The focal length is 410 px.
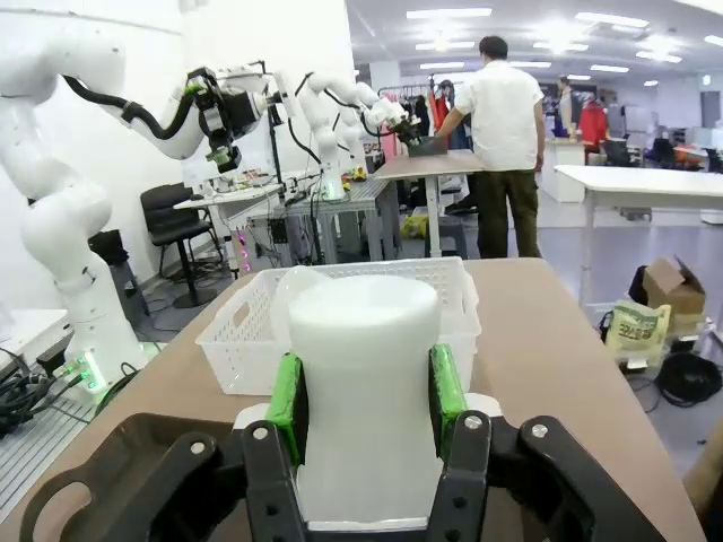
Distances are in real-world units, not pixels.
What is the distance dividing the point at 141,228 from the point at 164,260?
51.8 centimetres

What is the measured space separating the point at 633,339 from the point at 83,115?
3.894 meters

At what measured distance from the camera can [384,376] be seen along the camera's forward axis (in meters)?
0.125

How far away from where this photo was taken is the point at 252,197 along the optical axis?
2.223m

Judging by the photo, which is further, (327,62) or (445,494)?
(327,62)

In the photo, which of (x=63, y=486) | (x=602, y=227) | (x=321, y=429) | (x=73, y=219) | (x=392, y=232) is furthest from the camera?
(x=602, y=227)

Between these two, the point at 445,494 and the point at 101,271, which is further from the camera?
the point at 101,271

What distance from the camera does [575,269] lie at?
9.026ft

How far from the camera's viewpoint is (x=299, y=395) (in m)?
0.123

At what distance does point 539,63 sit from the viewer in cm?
521.5

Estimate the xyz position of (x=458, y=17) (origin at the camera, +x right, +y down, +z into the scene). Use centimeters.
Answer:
(129.5, -360.3, 466.6)

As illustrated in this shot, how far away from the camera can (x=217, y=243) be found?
13.401 ft

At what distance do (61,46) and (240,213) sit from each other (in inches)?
74.67

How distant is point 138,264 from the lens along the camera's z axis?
10.976 feet

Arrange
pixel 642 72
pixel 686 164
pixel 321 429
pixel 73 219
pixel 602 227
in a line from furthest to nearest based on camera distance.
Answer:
pixel 642 72 → pixel 686 164 → pixel 602 227 → pixel 73 219 → pixel 321 429

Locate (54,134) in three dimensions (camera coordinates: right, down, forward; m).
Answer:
(-2.307, -1.107, 2.314)

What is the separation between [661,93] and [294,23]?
5.695 meters

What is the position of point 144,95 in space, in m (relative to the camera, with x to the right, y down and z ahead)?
(-2.159, -1.849, 3.360)

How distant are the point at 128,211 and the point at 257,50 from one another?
2203mm

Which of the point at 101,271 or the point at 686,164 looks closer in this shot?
the point at 101,271

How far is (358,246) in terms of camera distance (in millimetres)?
2899

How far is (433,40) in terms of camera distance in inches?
210.60

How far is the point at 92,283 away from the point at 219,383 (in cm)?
39.6
